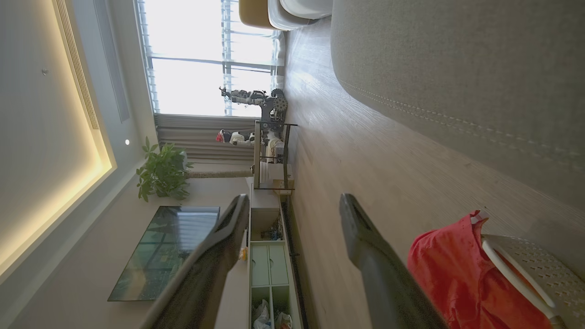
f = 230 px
What distance is pixel 55,77 from the camera at?
2.53 m

I want the one farther from the camera, the low cabinet at 267,265 or the potted plant at 162,173.
the potted plant

Quick one: depth of pixel 505,13?
0.15 m

the depth at the clothing at 452,269?
0.36 m

How far does pixel 215,111 lie from the point of view of this shot?
3.93 m

Give me the depth of pixel 145,21.
3.30 m

Distance of pixel 150,110 from the lens?
3.72 m

